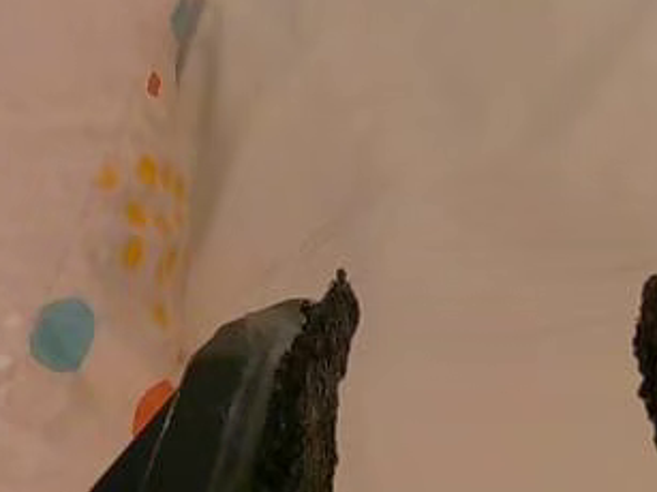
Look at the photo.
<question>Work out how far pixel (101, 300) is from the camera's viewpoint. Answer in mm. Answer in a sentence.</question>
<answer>It's 353 millimeters away.</answer>
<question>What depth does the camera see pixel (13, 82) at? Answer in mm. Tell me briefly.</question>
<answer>Roughly 391 millimeters from the viewpoint.</answer>
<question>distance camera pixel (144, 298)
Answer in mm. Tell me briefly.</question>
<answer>Approximately 375 millimeters.</answer>
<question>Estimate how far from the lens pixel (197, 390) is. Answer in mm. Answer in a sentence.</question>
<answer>It's about 77 millimeters away.</answer>
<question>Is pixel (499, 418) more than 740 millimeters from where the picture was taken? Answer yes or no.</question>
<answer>No.</answer>
